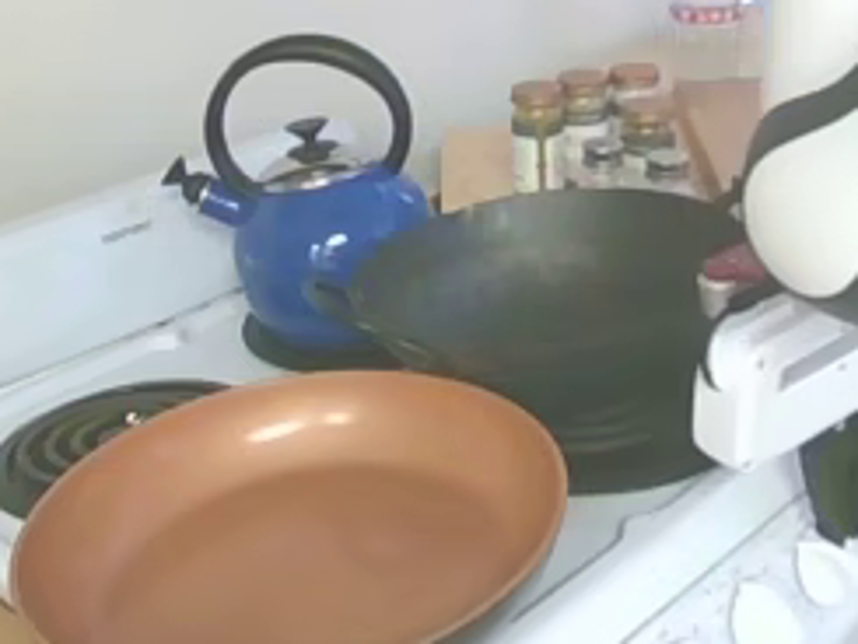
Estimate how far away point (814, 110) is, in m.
0.547
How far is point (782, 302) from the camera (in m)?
0.699
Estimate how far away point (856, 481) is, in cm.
77.5
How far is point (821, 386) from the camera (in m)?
0.715
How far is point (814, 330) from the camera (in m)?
0.697
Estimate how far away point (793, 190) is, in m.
0.553
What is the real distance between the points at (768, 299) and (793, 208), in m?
0.144
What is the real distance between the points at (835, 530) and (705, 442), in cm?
13.5
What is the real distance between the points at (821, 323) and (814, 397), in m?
0.042
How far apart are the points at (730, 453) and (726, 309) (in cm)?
7.6
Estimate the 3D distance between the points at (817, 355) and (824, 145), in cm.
20.1
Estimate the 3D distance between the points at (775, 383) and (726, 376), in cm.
3.0
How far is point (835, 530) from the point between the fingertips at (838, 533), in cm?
1.4
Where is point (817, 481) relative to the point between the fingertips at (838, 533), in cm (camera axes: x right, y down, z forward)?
-1.9, -3.5, -2.3
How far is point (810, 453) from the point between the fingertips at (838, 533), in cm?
6.6
